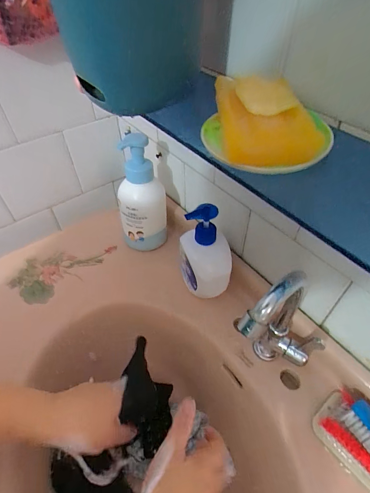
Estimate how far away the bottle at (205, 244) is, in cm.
44.5
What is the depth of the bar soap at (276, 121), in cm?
22.1
